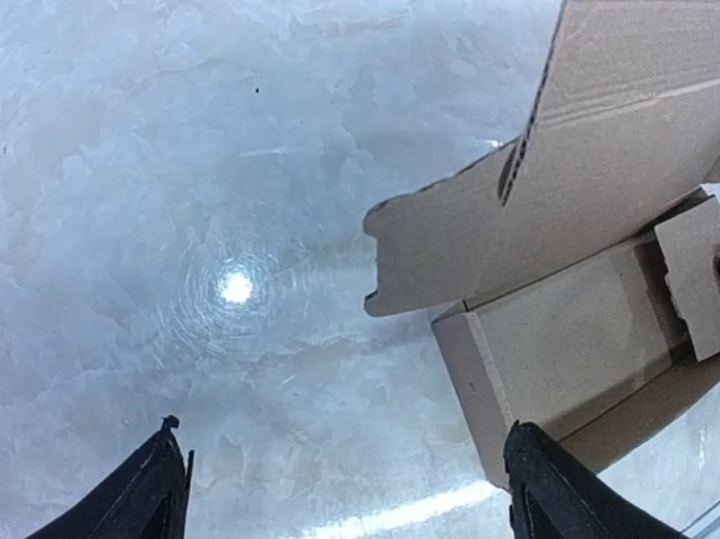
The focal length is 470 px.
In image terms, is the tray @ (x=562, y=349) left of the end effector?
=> nope
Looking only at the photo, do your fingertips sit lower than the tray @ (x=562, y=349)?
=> Yep.
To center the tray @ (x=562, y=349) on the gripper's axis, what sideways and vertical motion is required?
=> The sideways and vertical offset from the gripper's axis to the tray @ (x=562, y=349) is 12.2 cm right and 7.6 cm down.
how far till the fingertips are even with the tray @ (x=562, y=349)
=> The forward offset of the tray @ (x=562, y=349) from the gripper's fingertips along the gripper's axis is 11.4 cm.
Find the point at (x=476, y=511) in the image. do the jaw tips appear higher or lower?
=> The jaw tips are higher in the image.
